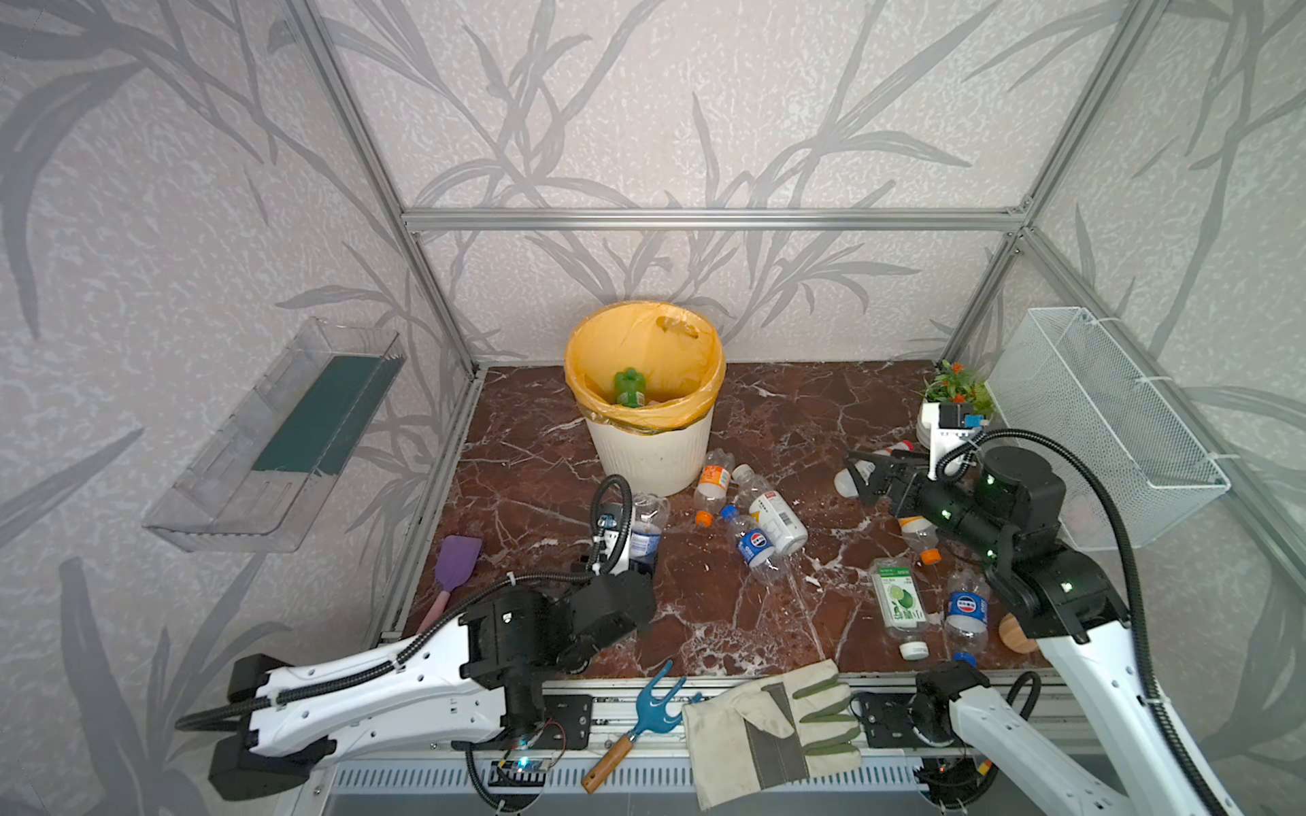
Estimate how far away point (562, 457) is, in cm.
105.8
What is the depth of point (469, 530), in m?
0.958
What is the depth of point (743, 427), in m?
1.111
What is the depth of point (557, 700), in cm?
76.9
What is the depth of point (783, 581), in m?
0.887
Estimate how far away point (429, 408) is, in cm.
110.9
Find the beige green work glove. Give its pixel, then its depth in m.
(790, 727), 0.736 m
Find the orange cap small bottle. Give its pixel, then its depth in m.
(709, 495), 0.984 m
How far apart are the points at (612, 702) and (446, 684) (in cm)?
41.2
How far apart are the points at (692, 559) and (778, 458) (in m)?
0.287
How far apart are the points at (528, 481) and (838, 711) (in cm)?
68.7
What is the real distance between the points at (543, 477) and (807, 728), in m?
0.649
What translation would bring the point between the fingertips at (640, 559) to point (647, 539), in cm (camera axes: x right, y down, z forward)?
1.3, -4.1, -4.6
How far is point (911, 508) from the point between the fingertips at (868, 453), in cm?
10.4
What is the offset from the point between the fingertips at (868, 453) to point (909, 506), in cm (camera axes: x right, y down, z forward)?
1.7, 5.5, -8.8
